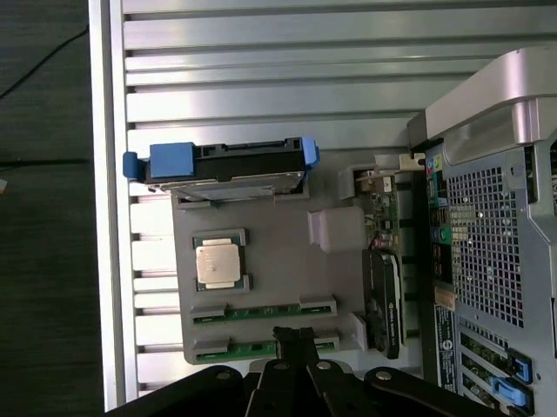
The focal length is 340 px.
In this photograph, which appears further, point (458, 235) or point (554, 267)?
point (458, 235)

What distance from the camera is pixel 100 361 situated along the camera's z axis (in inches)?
46.74

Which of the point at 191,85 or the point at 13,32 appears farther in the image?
the point at 13,32

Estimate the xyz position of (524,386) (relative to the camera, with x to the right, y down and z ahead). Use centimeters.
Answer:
(16.6, 11.7, 22.8)

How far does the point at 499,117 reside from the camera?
25.7 cm

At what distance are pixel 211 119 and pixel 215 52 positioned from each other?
7.5 cm

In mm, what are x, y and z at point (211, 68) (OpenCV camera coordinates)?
(-73, -158, 372)

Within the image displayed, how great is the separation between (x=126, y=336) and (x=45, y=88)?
1.258 meters

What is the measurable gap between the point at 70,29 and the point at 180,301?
1.350 metres

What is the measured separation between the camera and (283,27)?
375 millimetres

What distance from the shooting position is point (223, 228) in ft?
1.173

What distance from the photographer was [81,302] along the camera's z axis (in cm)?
119.7

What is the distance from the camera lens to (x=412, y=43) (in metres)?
0.378

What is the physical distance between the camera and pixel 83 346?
1190 millimetres

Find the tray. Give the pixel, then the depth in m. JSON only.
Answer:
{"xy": [260, 251], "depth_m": 0.358}

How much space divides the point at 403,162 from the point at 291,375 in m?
0.188

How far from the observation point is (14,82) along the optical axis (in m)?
1.240

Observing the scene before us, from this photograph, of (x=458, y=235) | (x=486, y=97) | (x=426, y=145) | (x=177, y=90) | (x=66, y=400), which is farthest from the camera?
(x=66, y=400)
